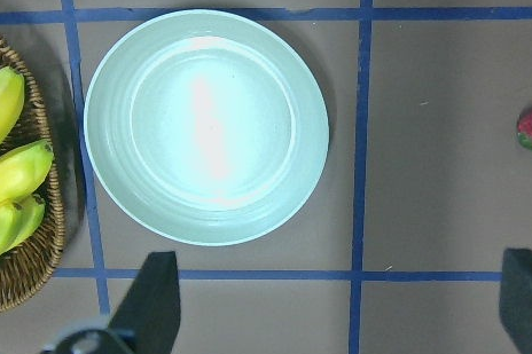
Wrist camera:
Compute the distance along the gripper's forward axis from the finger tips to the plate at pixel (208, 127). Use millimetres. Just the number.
288
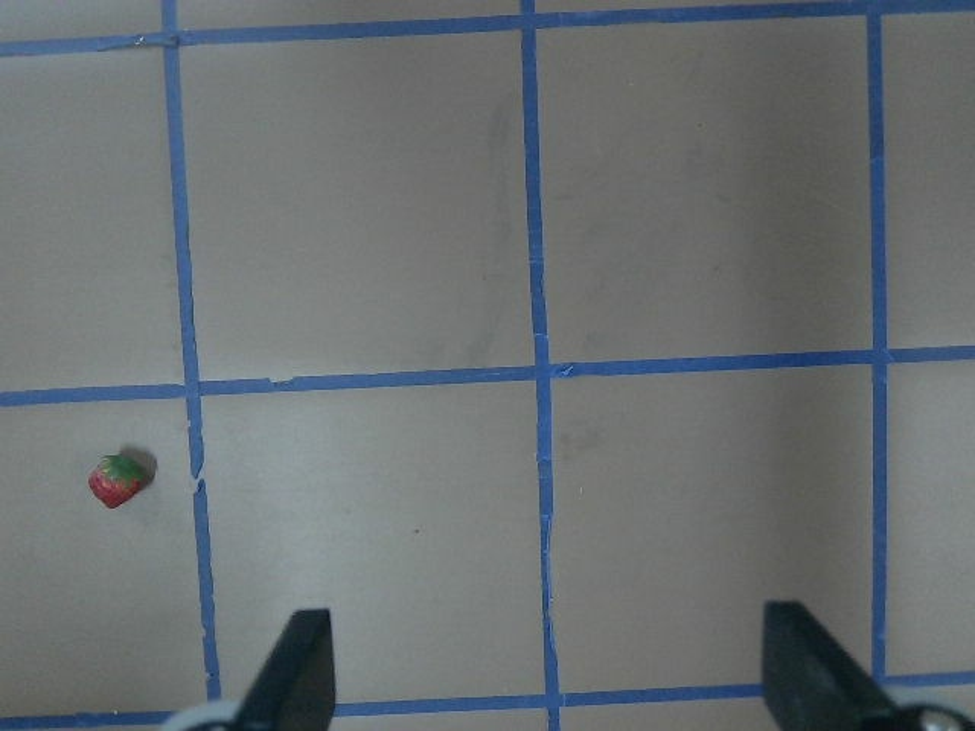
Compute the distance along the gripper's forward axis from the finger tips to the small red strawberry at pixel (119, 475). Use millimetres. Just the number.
302
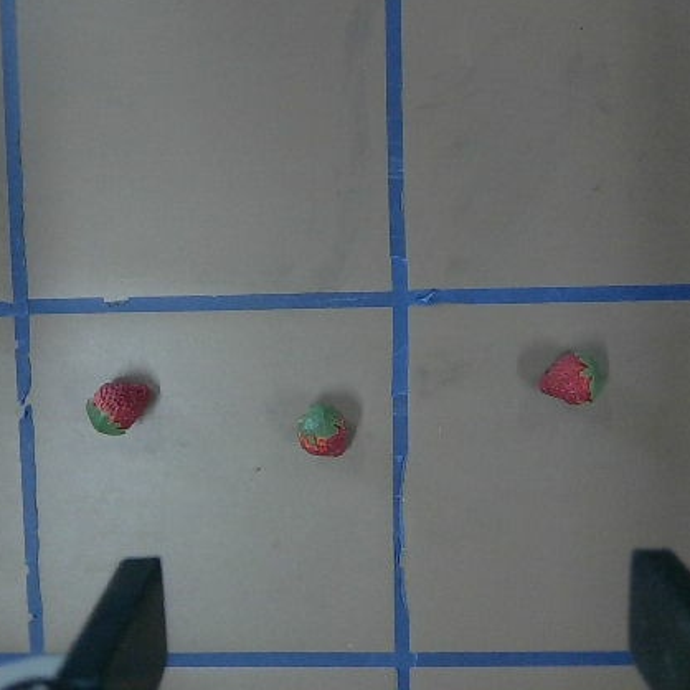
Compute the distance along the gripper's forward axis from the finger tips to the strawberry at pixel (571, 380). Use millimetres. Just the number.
296
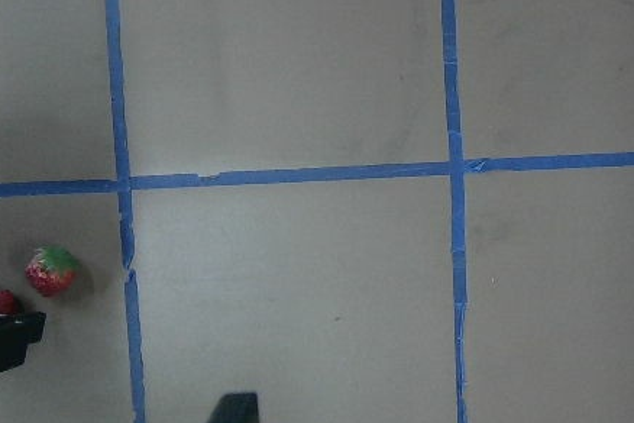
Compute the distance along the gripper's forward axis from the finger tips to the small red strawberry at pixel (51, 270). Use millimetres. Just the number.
300
